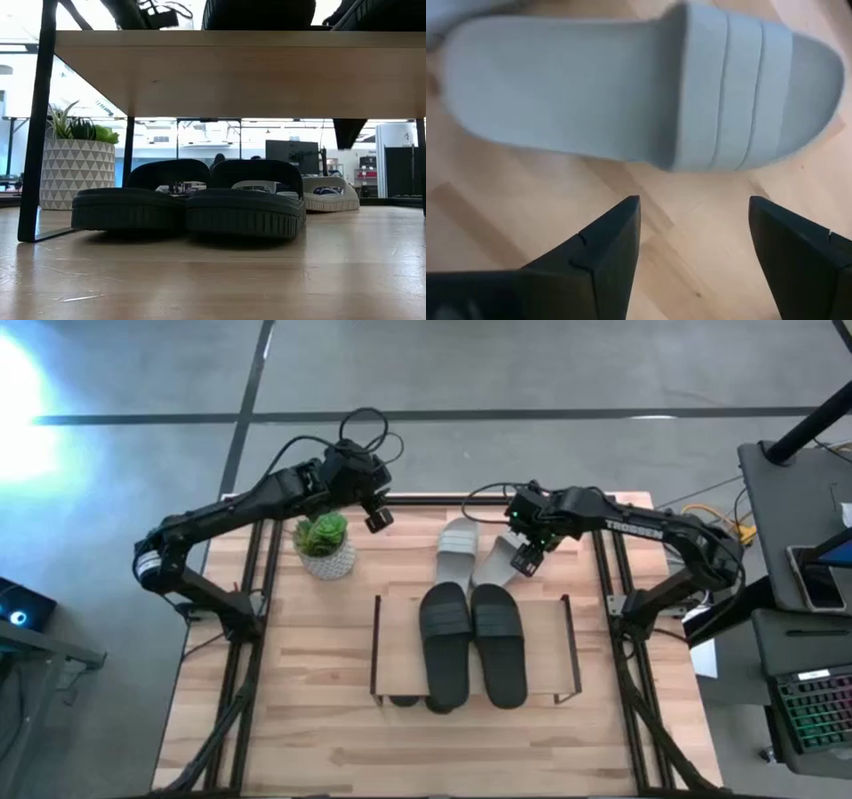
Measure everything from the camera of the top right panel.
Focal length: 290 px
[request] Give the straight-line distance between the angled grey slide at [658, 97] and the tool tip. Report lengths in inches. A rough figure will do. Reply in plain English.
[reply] Distance from the claw tips to the angled grey slide at [658, 97] is estimated at 4 inches.
